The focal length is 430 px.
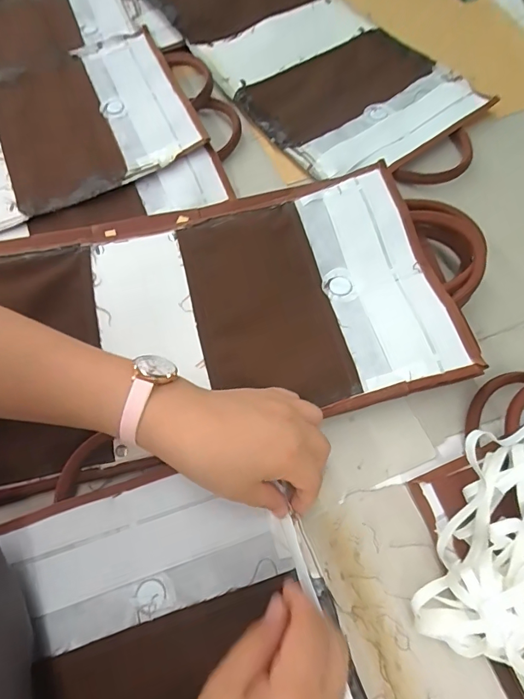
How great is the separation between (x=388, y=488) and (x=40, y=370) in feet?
0.905

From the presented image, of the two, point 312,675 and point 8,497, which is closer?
point 312,675

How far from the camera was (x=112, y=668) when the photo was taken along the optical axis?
0.981ft

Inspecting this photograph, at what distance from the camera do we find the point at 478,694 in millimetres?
298

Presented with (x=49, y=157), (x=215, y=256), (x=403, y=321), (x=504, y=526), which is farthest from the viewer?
(x=49, y=157)

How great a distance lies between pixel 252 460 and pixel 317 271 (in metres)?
0.208

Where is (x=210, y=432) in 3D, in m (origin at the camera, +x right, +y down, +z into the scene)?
(-0.032, 0.052, 0.270)

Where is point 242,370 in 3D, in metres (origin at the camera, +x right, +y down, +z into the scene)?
(-0.017, 0.018, 0.373)

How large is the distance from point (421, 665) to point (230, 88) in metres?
0.611

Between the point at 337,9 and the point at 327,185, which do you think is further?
the point at 337,9

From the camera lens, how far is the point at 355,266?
41.4 centimetres

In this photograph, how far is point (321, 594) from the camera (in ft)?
1.010

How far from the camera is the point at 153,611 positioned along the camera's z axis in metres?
0.311

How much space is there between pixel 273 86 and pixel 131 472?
496 mm

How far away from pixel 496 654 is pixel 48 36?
1.011 m

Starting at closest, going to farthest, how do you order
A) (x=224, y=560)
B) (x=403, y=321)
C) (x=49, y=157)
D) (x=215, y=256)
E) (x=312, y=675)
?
1. (x=312, y=675)
2. (x=224, y=560)
3. (x=403, y=321)
4. (x=215, y=256)
5. (x=49, y=157)

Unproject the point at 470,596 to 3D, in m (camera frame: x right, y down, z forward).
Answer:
(0.132, 0.156, 0.274)

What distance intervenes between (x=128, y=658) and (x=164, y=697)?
1.40 inches

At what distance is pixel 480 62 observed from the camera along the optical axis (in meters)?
0.620

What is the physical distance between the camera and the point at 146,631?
306mm

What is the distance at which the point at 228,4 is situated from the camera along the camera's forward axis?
0.575m

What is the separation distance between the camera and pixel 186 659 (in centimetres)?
30.0

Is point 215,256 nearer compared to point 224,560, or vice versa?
point 224,560
